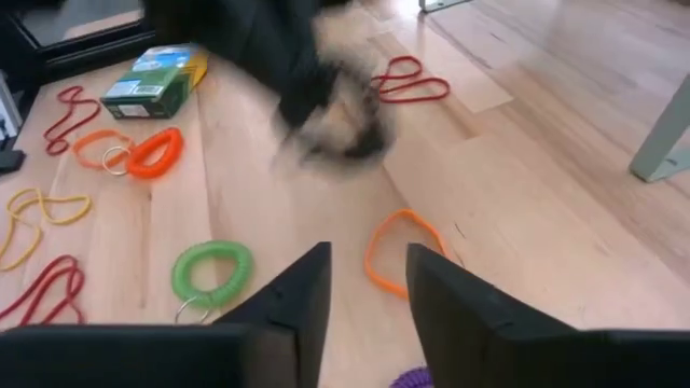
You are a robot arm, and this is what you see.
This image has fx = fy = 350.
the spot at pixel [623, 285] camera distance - 191 mm
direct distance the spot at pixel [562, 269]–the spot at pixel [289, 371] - 199 mm
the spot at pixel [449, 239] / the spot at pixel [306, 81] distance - 141 mm
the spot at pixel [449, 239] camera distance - 224 mm
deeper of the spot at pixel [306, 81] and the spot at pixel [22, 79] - the spot at pixel [22, 79]
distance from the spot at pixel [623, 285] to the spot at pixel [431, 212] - 113 mm
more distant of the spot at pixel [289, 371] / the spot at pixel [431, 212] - the spot at pixel [431, 212]
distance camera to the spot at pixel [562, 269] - 201 mm
